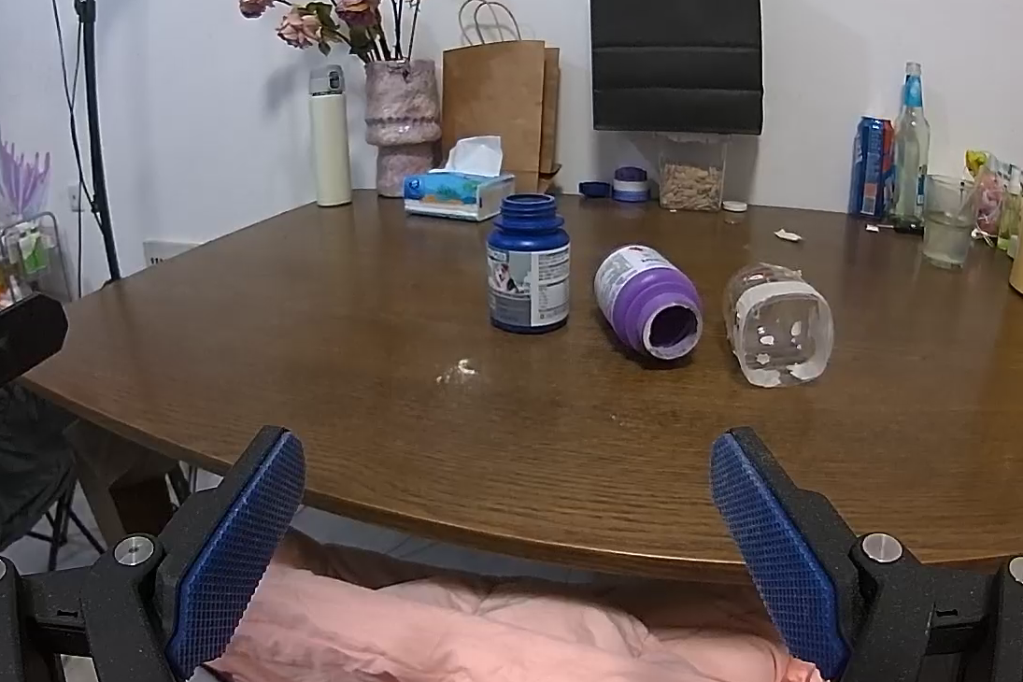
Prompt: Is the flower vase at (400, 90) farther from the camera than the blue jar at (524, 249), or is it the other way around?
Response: flower vase

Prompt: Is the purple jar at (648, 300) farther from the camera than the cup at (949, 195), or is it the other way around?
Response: cup

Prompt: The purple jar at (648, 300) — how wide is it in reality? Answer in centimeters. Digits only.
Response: 6.0

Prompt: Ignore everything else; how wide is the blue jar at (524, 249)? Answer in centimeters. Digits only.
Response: 6.0

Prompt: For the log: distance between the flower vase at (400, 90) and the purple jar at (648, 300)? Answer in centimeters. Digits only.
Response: 68.1

